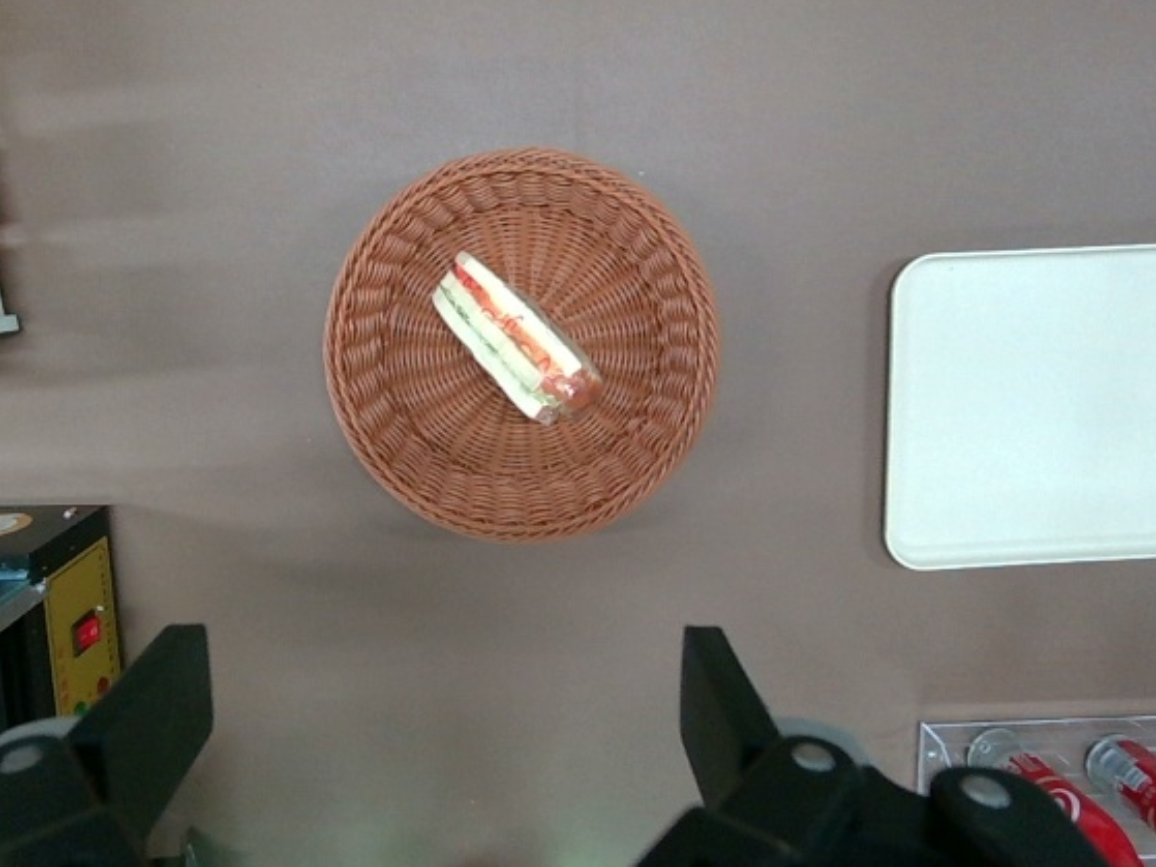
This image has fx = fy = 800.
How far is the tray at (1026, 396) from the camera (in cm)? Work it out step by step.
Physical size ≈ 25.2 cm
Edge pixels: (1026, 251), (1026, 561)
Size in pixels = 561 - 251 = 310 px
Distance from the camera = focal length · physical size / size in pixels = 800 · 25.2 / 310 = 65.0 cm
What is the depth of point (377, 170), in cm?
60.2
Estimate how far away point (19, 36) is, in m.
0.577
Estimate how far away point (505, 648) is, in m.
0.660
